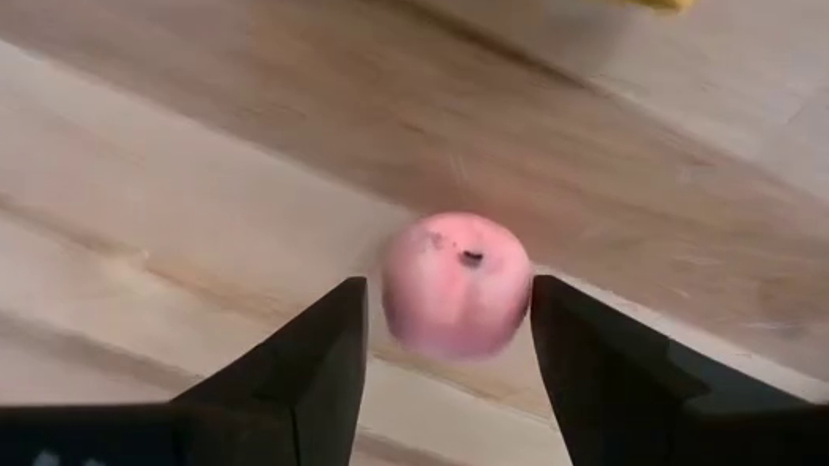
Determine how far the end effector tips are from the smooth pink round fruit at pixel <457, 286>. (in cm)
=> Something like 1.5 cm.
